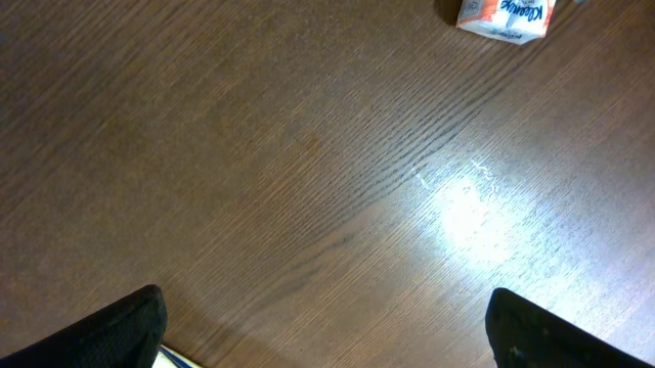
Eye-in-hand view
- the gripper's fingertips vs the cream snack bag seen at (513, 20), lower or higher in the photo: Lower.
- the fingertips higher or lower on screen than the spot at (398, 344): Higher.
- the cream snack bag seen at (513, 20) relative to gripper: Right 11.6cm; up 7.8cm; forward 15.6cm.
